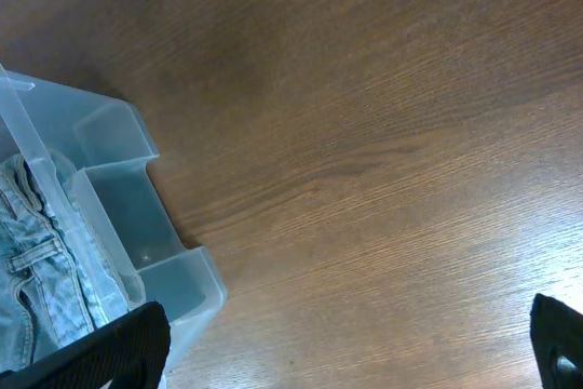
* **distance from fingertips to the container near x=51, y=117:** 0.34 meters
